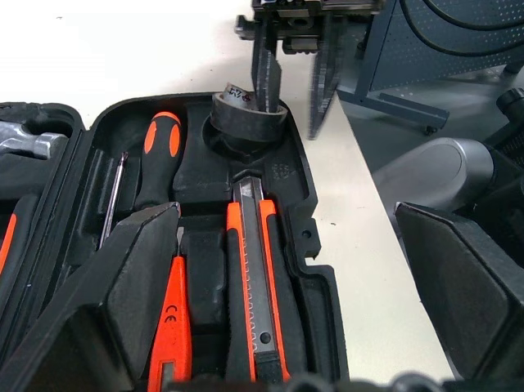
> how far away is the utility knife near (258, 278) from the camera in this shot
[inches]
6.4 inches
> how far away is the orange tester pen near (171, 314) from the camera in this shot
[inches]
6.0 inches
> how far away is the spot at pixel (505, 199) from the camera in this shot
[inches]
13.0 inches
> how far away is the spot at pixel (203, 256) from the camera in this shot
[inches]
6.7 inches
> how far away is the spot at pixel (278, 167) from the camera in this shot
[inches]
8.1 inches
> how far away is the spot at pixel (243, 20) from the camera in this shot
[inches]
8.4 inches
